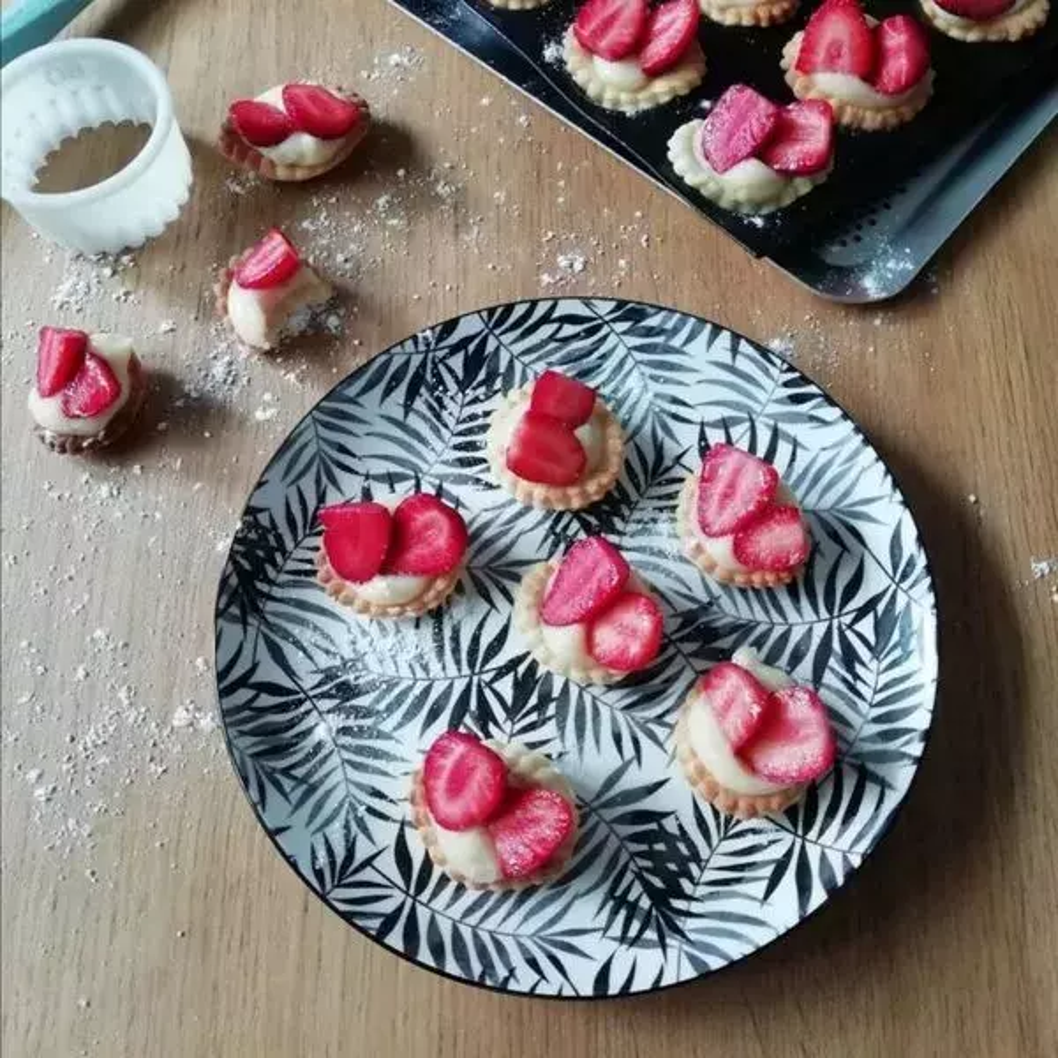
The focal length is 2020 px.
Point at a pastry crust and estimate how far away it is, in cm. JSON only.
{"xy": [517, 776], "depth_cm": 73.8}
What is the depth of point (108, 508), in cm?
83.4
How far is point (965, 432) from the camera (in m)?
0.81
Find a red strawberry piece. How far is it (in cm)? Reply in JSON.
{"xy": [462, 782], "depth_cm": 72.2}
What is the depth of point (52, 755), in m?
0.80
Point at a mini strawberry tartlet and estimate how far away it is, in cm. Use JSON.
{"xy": [752, 737], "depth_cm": 72.3}
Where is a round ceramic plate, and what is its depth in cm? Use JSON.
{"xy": [482, 674], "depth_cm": 77.1}
